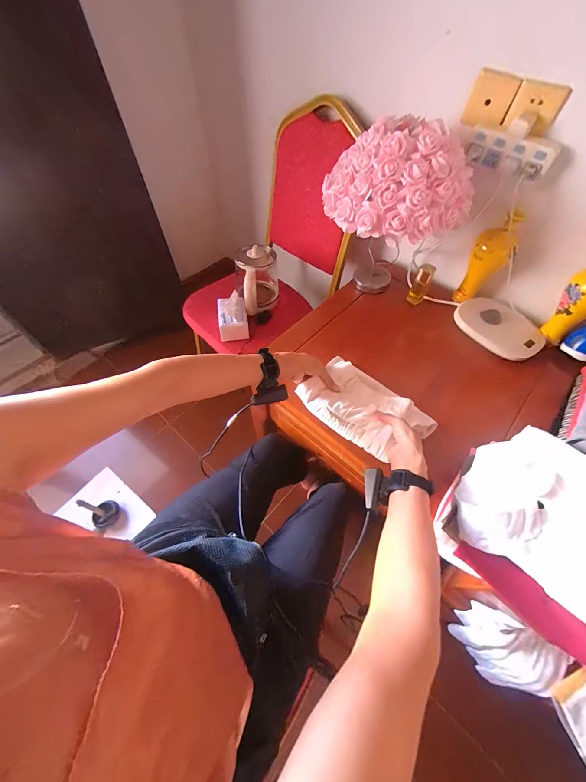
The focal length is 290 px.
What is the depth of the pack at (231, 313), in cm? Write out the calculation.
Edges: (234, 290), (241, 340)
Real size: about 16.9 cm
Size in the image = sqrt((241 - 234)^2 + (340 - 290)^2) = 50 px
Distance = focal length * real size / size in the image = 290 * 16.9 / 50 = 98.0 cm
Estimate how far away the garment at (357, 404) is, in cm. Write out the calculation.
Edges: (326, 365), (432, 434)
Real size: about 26.8 cm
Size in the image = sqrt((432 - 326)^2 + (434 - 365)^2) = 126 px
Distance = focal length * real size / size in the image = 290 * 26.8 / 126 = 61.7 cm
